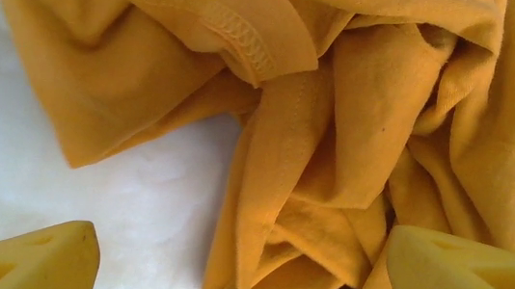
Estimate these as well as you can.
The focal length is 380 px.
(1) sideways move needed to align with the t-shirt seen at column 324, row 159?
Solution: Probably 3.1 centimetres to the right.
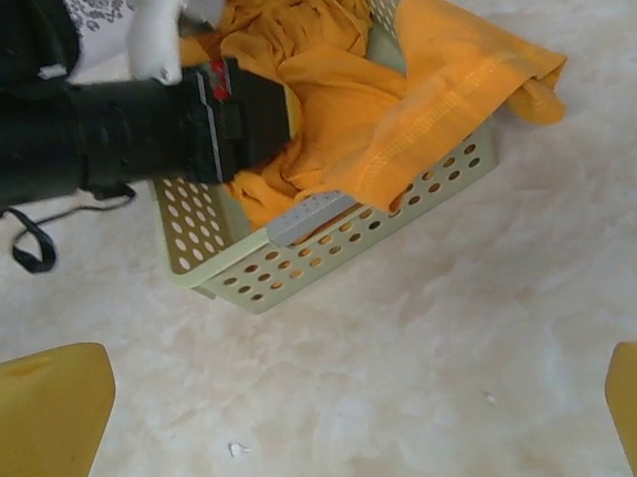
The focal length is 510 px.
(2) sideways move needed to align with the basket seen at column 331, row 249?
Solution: Probably 1.6 centimetres to the left.
